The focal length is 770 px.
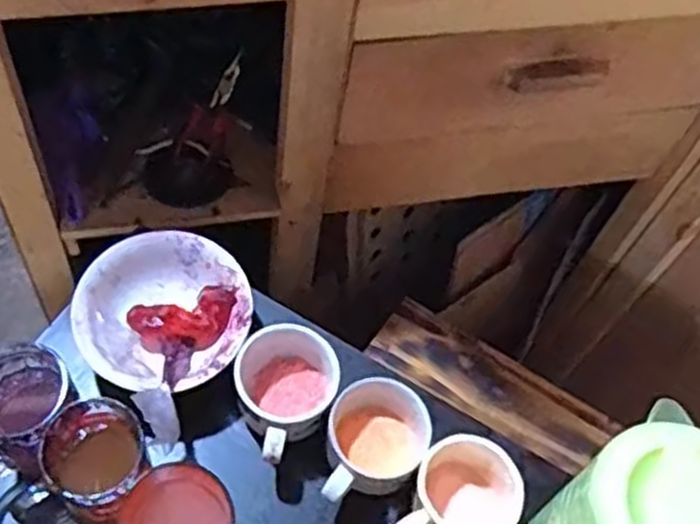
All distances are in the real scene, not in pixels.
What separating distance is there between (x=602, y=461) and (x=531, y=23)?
1.225 feet

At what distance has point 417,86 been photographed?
714mm

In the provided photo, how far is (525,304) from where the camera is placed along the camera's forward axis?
1.098 meters

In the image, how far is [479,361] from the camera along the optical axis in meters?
0.860

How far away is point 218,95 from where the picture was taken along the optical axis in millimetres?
804

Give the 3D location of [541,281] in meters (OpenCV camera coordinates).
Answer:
(0.257, 0.024, 1.090)

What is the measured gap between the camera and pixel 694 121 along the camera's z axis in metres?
0.876

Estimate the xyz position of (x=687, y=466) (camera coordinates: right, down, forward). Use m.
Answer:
(0.202, 0.122, 0.500)

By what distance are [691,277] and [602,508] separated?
22.04 inches

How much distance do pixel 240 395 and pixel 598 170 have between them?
534 mm

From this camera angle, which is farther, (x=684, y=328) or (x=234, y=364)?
(x=684, y=328)

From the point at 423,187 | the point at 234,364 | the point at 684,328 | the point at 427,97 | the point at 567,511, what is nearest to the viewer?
the point at 567,511

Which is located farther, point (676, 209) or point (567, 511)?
point (676, 209)

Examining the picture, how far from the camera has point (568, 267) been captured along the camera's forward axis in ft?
3.837

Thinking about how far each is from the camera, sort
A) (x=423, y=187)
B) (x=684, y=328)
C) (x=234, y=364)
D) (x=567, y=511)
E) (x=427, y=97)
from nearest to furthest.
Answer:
(x=567, y=511) → (x=234, y=364) → (x=427, y=97) → (x=423, y=187) → (x=684, y=328)

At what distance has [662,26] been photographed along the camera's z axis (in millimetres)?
748

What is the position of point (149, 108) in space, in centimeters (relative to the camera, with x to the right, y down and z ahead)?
(-21.5, -16.5, 79.3)

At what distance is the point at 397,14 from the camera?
643 mm

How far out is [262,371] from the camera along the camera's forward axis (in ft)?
2.290

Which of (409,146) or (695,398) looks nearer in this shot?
(409,146)

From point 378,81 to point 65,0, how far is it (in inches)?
11.09

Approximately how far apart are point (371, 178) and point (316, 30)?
0.775 feet

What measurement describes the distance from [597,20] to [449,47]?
0.471 feet
